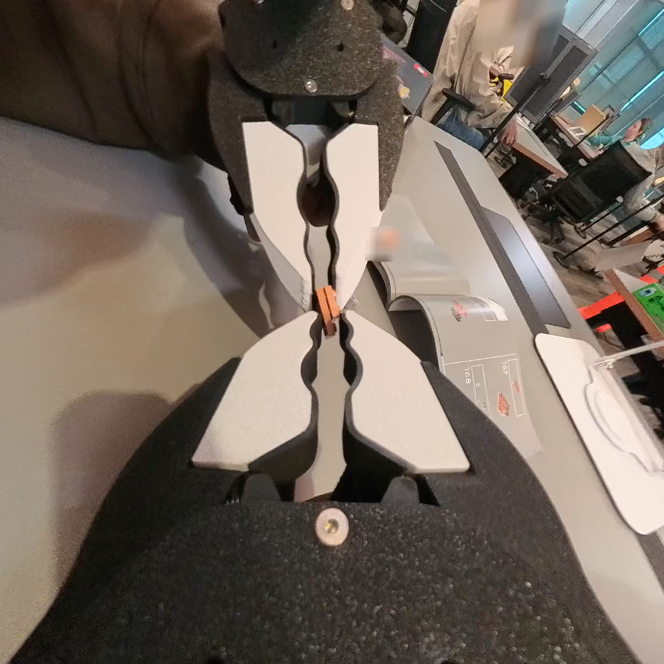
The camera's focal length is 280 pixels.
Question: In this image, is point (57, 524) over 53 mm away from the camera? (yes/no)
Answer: yes

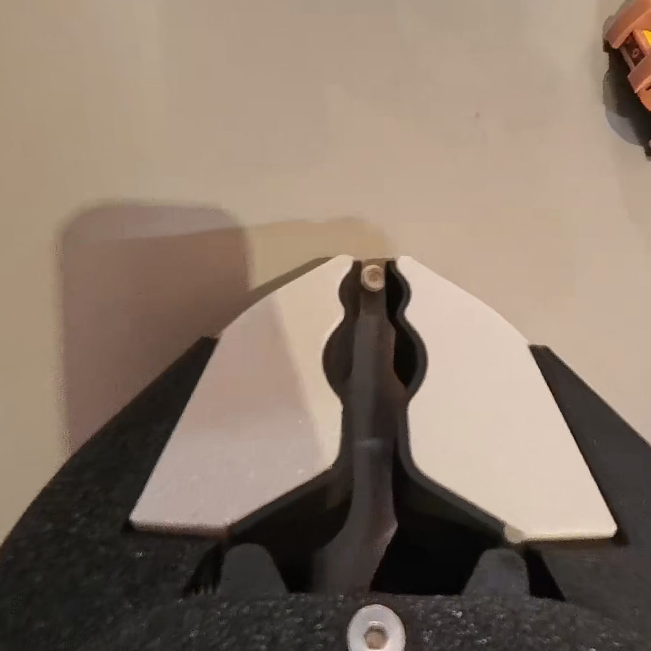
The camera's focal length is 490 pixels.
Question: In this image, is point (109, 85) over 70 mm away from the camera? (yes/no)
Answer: yes

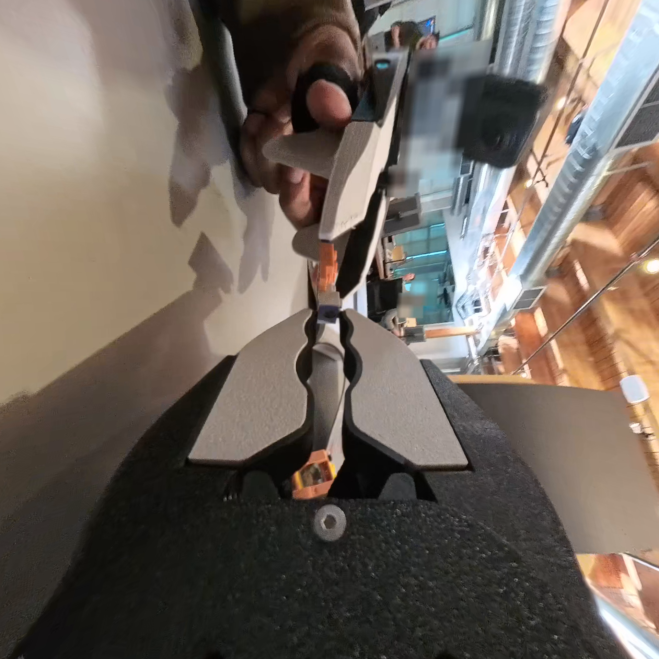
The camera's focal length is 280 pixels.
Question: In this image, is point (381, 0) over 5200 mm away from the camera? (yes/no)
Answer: no

